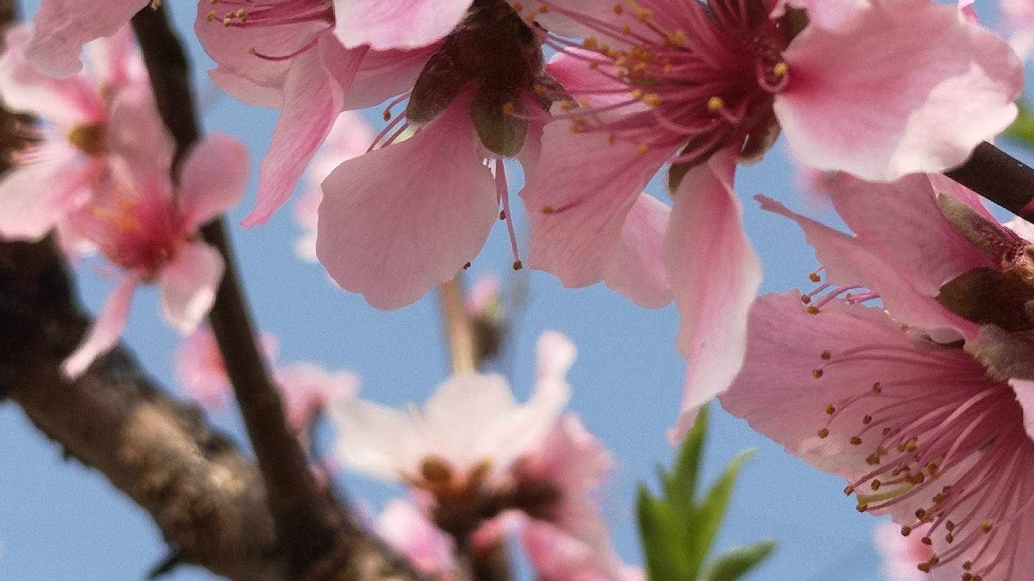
Check if the pink peach blossom seen at column 976, row 474 is closer to camera than the pink petal seen at column 711, row 278. Yes or no?
Answer: No.
Is the camera more than 8.4 cm away from the green leaf seen at column 664, row 556? Yes or no?
Answer: Yes.
Range to the point at column 95, row 191? A rough figure will do.
Answer: 20 cm.
How much depth separates the point at column 964, row 485 from the point at column 689, row 550? A rough figure will do.
Answer: 5 cm.
What distance separates the point at column 424, row 438 from the camera? A rough figure will do.
Answer: 22 cm.
How far is the pink petal seen at column 711, row 278 located from the pink peach blossom seen at column 976, row 474? A rough figure will do.
Answer: 3 cm.
I want to know how far the point at column 689, row 550 is from the point at column 95, row 191. A rough figure will do.
Answer: 9 cm.
I'd like to know the distance between the point at column 964, row 485 and the green leaf seen at column 664, row 556. A rough figure will do.
Answer: 5 cm.
